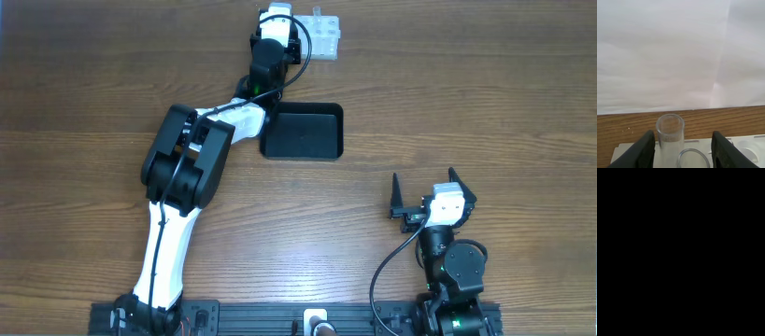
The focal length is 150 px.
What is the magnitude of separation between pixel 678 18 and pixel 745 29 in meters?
0.10

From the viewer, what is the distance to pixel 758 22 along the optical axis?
0.22m

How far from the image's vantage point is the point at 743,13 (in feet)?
0.69

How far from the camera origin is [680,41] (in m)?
0.22

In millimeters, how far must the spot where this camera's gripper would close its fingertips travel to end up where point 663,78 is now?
168

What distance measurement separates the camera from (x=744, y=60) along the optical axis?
0.25m

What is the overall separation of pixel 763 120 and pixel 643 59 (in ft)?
0.79

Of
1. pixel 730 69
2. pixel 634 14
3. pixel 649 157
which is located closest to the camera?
pixel 649 157

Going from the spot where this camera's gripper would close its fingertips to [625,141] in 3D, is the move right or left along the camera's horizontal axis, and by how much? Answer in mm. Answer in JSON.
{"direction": "left", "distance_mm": 87}

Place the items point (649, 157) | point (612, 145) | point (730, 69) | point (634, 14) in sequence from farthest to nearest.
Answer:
point (730, 69), point (612, 145), point (634, 14), point (649, 157)

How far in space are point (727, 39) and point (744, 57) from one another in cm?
4.6

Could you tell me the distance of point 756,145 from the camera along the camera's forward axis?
0.408ft

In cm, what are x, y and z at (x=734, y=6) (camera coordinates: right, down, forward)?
(7.2, -10.4, 20.3)

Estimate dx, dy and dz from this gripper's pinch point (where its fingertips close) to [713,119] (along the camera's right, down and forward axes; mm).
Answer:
(60, 29, 181)

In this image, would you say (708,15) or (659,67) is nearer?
(708,15)

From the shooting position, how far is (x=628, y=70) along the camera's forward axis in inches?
9.66

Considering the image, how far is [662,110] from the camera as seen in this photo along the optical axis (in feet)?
0.94

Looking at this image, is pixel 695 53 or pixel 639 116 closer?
pixel 695 53

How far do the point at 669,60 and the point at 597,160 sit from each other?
0.583 ft

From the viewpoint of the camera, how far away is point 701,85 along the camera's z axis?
0.887 ft

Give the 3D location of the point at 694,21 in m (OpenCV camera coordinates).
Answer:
(0.018, -0.086, 0.207)

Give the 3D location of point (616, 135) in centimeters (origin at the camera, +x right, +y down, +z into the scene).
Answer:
(-10.6, 8.4, 24.7)

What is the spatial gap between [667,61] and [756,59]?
0.496 feet

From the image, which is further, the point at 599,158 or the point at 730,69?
the point at 730,69

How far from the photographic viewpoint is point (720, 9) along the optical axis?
0.20 meters

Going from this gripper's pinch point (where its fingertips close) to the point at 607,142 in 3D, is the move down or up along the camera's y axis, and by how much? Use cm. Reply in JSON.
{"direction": "down", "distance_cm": 5.5}

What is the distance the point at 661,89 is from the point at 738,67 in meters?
0.14
